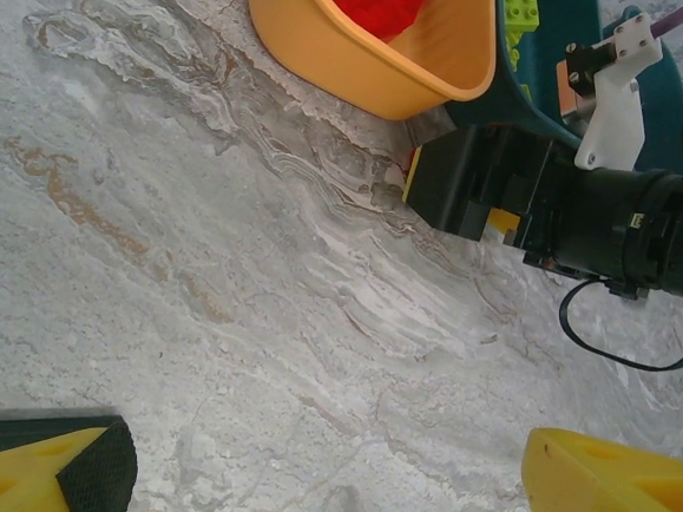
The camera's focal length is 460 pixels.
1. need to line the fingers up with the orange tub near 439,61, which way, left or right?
right
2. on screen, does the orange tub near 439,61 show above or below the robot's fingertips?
above
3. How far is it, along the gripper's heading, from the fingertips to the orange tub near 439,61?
31.0 cm
